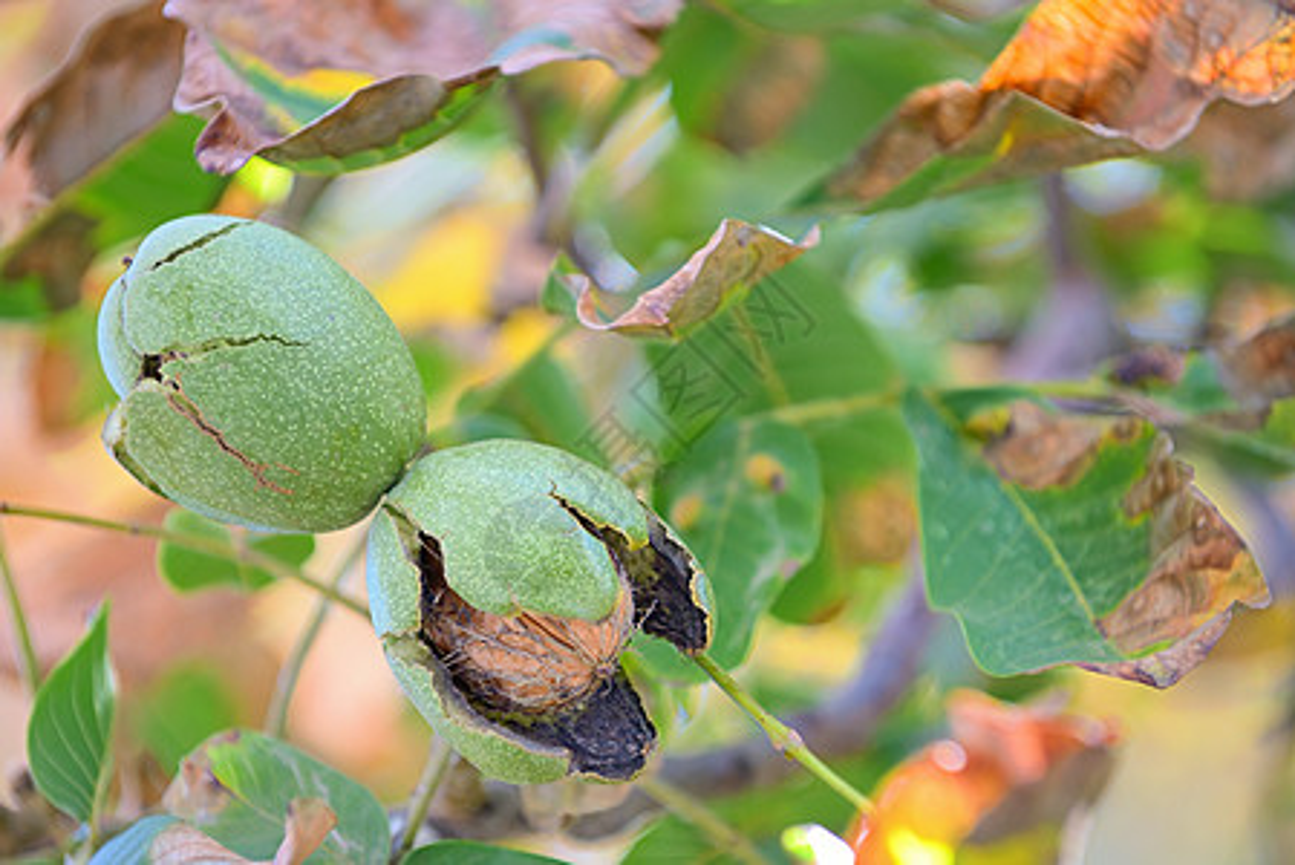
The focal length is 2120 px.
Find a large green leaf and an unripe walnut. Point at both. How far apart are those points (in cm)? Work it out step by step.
Large green leaf: pixel (1074, 543), depth: about 31.9 cm
Unripe walnut: pixel (529, 606), depth: about 26.2 cm
Offset in the image plane: about 7.9 cm
Depth offset = 31.9 - 26.2 = 5.7 cm
Distance = sqrt(offset in the image plane^2 + depth offset^2) = sqrt(7.9^2 + 5.7^2) = 9.7 cm
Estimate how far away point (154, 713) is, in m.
0.43
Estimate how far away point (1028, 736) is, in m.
0.36
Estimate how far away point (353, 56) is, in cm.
31.4
